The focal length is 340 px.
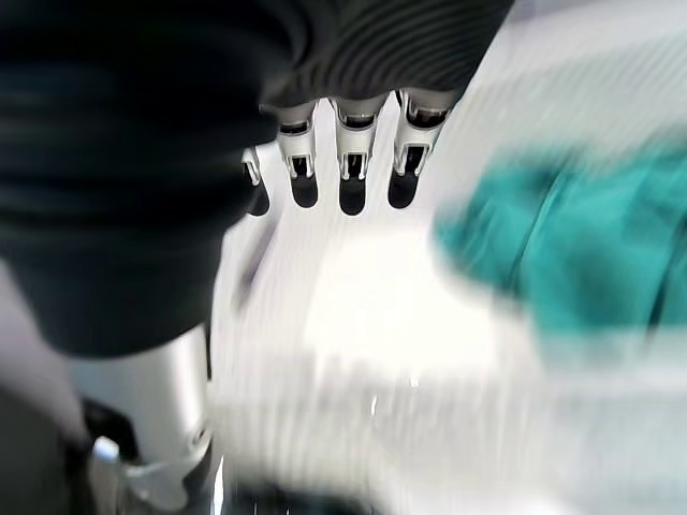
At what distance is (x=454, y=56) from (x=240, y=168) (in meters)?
0.060

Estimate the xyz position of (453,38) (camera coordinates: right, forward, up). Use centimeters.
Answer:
(2.7, 7.2, 5.0)

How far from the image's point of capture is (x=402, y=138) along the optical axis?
14.9 cm

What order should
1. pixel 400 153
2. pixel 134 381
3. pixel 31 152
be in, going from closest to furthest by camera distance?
pixel 31 152 < pixel 134 381 < pixel 400 153

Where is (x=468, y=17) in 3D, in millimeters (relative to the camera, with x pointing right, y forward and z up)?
(28, 68, 51)

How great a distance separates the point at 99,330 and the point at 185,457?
0.040m

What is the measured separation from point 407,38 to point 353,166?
0.356 feet

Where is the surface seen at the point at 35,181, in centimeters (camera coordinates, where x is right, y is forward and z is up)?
(-3.4, 3.9, 1.1)

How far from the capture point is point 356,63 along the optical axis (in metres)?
0.063

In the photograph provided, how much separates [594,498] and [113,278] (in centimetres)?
26.3

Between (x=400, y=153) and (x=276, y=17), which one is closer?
(x=276, y=17)

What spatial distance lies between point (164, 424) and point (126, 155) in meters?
0.055

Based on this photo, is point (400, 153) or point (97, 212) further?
point (400, 153)

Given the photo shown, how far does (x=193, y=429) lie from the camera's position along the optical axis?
0.077 metres

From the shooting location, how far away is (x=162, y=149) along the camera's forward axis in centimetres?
4.2

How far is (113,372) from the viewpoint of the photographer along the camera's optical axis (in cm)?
6.0

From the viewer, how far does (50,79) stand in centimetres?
3.4

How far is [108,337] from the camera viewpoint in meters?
0.055

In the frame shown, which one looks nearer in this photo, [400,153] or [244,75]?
[244,75]

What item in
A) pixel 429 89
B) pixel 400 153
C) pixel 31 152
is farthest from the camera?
pixel 400 153

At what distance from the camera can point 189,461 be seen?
0.259 feet

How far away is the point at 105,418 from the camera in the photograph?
6.4 centimetres

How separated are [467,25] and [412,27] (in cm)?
1.4
